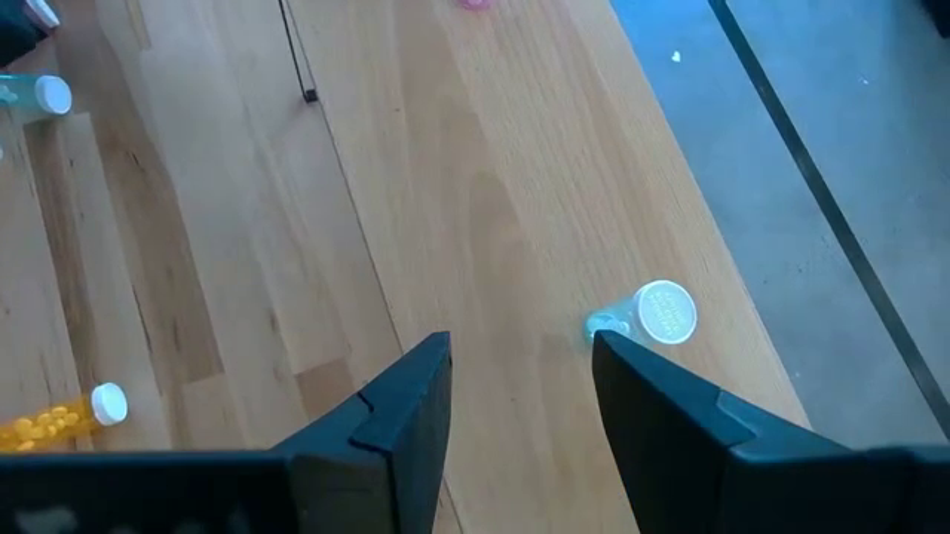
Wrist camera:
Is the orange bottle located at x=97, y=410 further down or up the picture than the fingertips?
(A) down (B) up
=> (A) down
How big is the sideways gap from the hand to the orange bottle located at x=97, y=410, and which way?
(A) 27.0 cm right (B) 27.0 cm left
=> (B) 27.0 cm left
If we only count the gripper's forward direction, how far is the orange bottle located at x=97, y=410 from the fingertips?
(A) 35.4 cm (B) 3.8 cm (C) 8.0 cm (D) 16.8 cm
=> (D) 16.8 cm
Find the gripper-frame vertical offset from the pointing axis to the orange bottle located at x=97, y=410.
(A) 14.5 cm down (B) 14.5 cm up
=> (A) 14.5 cm down
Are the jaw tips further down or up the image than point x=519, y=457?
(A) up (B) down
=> (A) up
